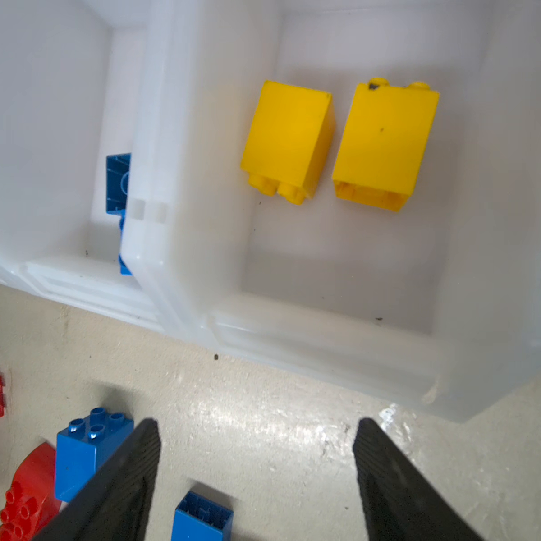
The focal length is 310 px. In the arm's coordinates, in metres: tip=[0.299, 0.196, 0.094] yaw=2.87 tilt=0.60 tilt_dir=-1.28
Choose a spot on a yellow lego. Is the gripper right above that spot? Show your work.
Yellow lego: at (387, 130)
Going straight down, the gripper lands at: (304, 367)
Gap right in the picture ≈ 0.042 m
Gap up in the picture ≈ 0.101 m
Picture right, in the arm's axes = (cos(yaw), sin(yaw)) = (cos(2.87), sin(2.87)) = (-0.963, 0.268)
Picture up, in the arm's axes = (-sin(yaw), cos(yaw)) = (-0.268, -0.963)
Move = gap right × picture right + gap up × picture up = 0.042 × (-0.963, 0.268) + 0.101 × (-0.268, -0.963) = (-0.068, -0.086) m
Goal = tip + move = (0.299, 0.196) + (-0.068, -0.086) = (0.231, 0.110) m
Distance to move = √((-0.068)² + (-0.086)²) = 0.110 m
Lined up (within 0.02 m)? 0.110 ≥ 0.02, so no
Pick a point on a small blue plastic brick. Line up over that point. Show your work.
Small blue plastic brick: at (204, 519)
Going straight down, the gripper lands at: (304, 367)
Gap right in the picture ≈ -0.059 m
Gap up in the picture ≈ -0.087 m
Picture right, in the arm's axes = (cos(yaw), sin(yaw)) = (cos(2.87), sin(2.87)) = (-0.963, 0.268)
Picture up, in the arm's axes = (-sin(yaw), cos(yaw)) = (-0.268, -0.963)
Move = gap right × picture right + gap up × picture up = -0.059 × (-0.963, 0.268) + (-0.087) × (-0.268, -0.963) = (0.080, 0.068) m
Goal = tip + move = (0.299, 0.196) + (0.080, 0.068) = (0.379, 0.264) m
Distance to move = √(0.080² + 0.068²) = 0.105 m
Lined up before moving (within 0.02 m)? 0.105 ≥ 0.02, so no
